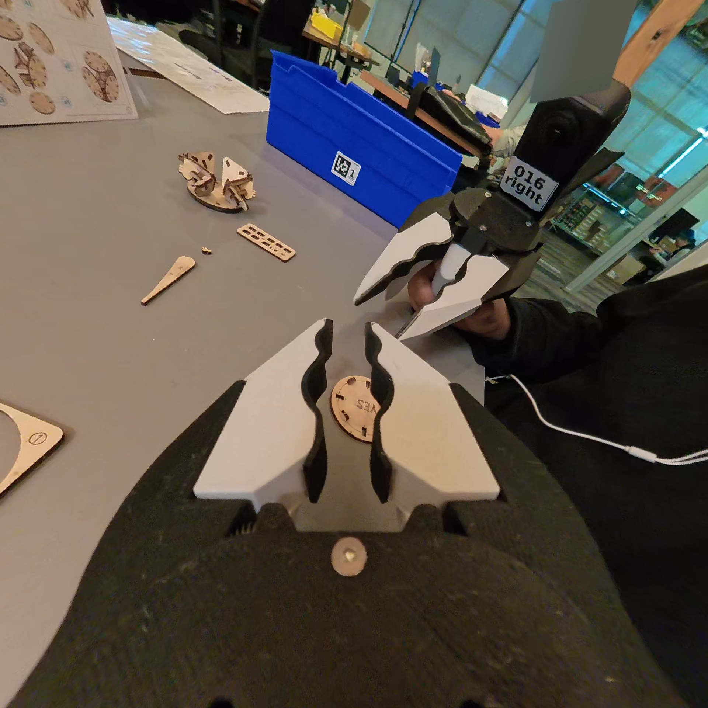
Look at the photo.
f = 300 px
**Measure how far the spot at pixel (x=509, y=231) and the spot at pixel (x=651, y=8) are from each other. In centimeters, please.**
601.9 cm

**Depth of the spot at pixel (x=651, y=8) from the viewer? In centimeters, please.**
341.8 cm

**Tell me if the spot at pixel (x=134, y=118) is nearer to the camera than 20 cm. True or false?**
False

